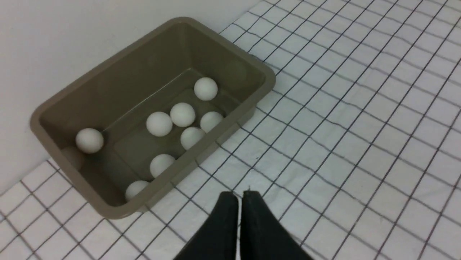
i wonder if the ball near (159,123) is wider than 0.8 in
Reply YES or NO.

YES

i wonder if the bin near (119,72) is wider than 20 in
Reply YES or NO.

NO

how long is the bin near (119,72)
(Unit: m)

0.305 m.

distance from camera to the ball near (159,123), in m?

I'd estimate 0.505 m.

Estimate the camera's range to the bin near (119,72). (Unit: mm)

The bin near (119,72) sits about 502 mm away.

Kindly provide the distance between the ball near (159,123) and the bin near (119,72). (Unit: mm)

Best guess: 98 mm.

